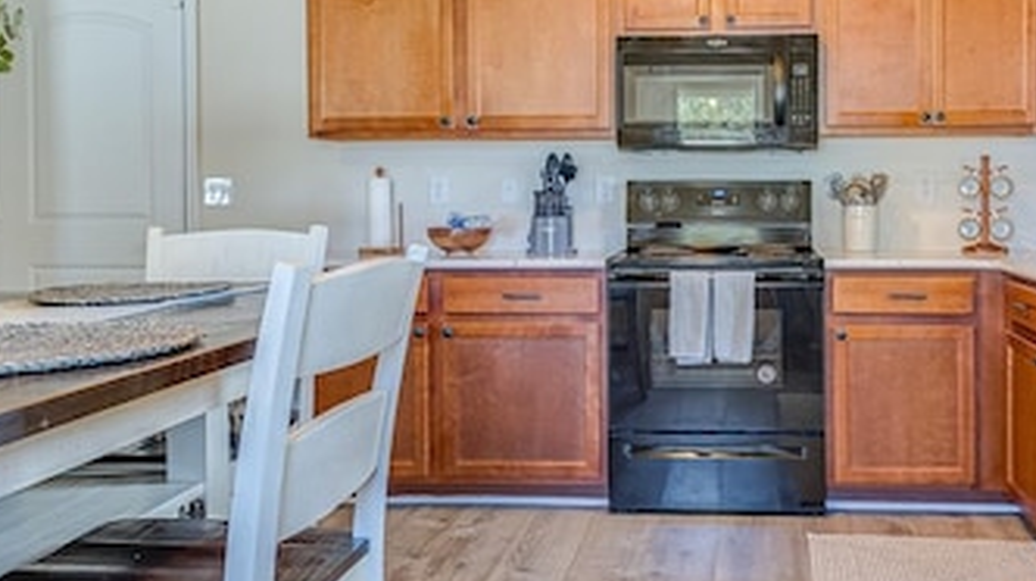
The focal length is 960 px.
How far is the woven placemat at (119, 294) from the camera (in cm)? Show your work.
Opposite edges: (27, 297), (236, 291)
Real span: about 37.4 cm
Apparent span = sqrt((236 - 27)^2 + (297 - 291)^2) = 209 px
Distance = focal length * real span / apparent span = 960 * 37.4 / 209 = 171.8 cm
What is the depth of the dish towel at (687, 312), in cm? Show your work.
Opposite edges: (689, 270), (689, 366)
Real span: about 32.8 cm
Apparent span = 366 - 270 = 96 px
Distance = focal length * real span / apparent span = 960 * 32.8 / 96 = 328.0 cm
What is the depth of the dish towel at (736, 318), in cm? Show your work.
Opposite edges: (733, 270), (733, 365)
Real span: about 32.7 cm
Apparent span = 365 - 270 = 95 px
Distance = focal length * real span / apparent span = 960 * 32.7 / 95 = 330.4 cm
